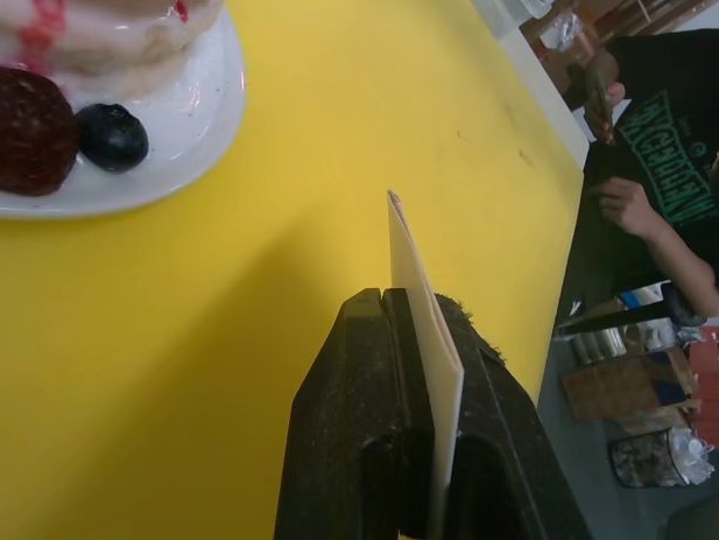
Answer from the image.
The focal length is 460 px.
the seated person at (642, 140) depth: 0.90 m
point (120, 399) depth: 0.09 m
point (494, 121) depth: 0.29 m
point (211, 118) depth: 0.11 m
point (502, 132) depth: 0.30 m
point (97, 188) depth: 0.08 m
